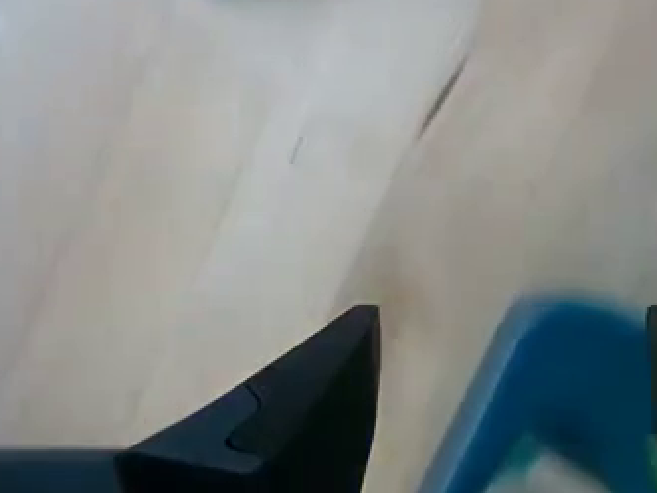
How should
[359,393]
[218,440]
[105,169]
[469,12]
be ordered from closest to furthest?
[218,440], [359,393], [469,12], [105,169]

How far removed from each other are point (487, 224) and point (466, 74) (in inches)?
2.06

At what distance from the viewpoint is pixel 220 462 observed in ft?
0.197

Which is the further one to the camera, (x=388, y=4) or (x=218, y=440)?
(x=388, y=4)

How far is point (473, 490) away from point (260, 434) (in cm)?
18.0

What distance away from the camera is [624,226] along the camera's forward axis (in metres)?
0.210

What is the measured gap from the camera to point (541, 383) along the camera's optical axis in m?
0.219

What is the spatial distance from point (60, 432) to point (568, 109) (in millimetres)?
216

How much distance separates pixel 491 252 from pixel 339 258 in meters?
0.053

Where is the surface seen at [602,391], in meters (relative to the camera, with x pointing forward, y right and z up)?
(0.216, 0.097, -0.052)

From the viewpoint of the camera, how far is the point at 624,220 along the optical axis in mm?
210

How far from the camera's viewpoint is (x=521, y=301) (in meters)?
0.219

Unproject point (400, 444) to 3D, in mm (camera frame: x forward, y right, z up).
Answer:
(232, 27, -71)

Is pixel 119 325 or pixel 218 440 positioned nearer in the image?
pixel 218 440

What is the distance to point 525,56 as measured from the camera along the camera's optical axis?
0.209m

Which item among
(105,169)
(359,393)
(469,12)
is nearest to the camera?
(359,393)

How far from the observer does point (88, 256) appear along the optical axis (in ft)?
0.795

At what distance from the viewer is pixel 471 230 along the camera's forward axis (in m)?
0.219

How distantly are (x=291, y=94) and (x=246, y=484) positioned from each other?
0.601 feet

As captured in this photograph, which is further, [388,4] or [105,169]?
[105,169]

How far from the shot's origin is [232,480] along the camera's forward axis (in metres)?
0.053

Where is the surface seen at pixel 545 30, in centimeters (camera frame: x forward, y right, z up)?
(20.7, 7.4, 7.4)

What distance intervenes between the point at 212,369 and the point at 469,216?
107 mm
